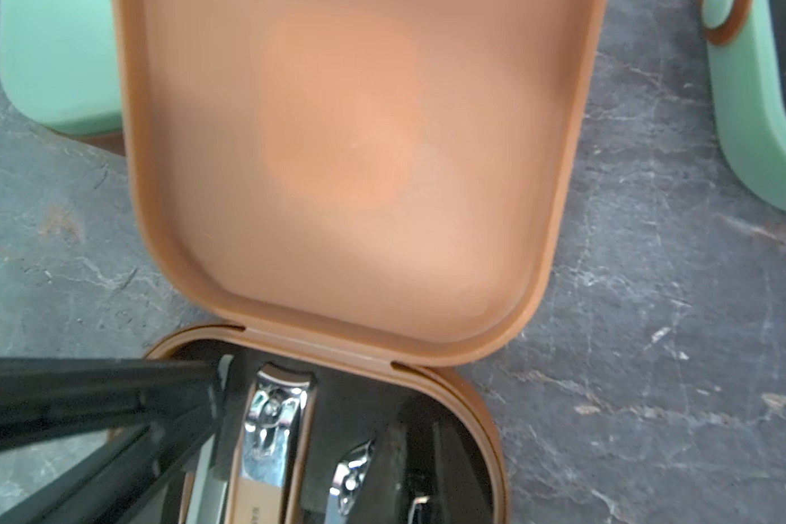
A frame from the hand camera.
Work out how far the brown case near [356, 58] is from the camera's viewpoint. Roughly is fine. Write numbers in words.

three inches

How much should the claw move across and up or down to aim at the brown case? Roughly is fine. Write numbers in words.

one inch to the left, then three inches up

